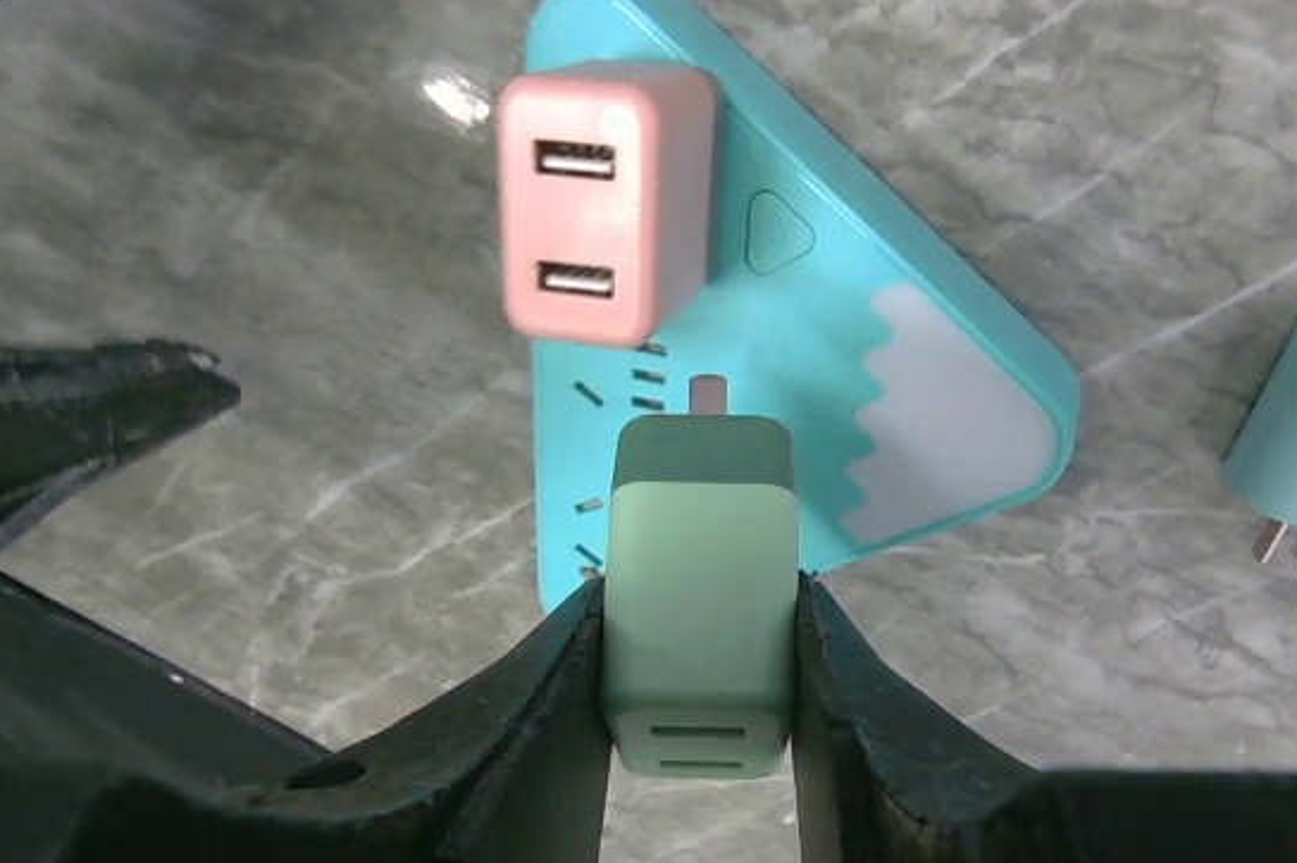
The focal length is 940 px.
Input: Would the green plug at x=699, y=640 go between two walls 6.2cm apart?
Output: Yes
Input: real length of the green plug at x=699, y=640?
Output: About 6.3cm
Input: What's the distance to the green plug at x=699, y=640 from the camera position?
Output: About 12.1cm
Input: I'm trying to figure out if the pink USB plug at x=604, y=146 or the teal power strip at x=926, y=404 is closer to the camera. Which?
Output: The pink USB plug
